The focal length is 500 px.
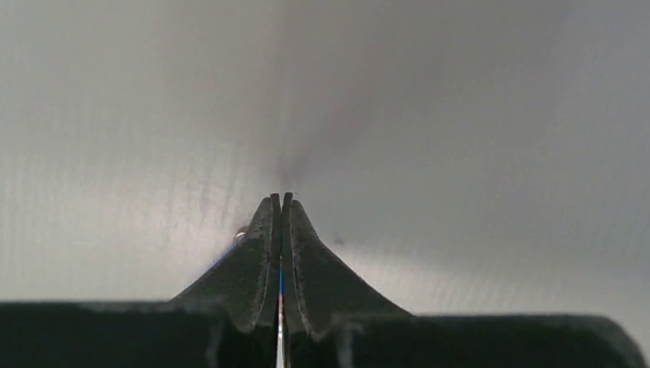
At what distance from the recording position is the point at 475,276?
168 mm

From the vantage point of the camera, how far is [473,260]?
166mm

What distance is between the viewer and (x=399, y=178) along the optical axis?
0.520 feet

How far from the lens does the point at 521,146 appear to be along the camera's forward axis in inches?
6.06

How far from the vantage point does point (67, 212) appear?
167 mm

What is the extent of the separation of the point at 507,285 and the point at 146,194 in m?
0.122

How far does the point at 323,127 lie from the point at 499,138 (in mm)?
53

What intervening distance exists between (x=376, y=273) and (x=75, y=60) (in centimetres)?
11.9

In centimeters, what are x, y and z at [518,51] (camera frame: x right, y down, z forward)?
(5.5, -3.8, 14.5)

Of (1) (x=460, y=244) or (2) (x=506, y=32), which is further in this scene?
(1) (x=460, y=244)

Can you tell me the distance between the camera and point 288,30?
145mm

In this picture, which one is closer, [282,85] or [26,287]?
[282,85]

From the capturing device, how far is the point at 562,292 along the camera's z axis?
0.169 meters

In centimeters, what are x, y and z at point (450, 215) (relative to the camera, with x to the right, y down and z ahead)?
(3.9, 1.0, 16.2)

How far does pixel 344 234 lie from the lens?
16.5cm

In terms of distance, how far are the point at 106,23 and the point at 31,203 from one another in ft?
0.226

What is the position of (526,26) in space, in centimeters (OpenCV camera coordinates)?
(5.7, -4.5, 14.3)

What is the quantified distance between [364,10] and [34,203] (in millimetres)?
128

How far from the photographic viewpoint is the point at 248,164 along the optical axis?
0.159 m

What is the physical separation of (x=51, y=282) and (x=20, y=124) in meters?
0.059

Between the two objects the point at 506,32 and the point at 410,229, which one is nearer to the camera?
the point at 506,32
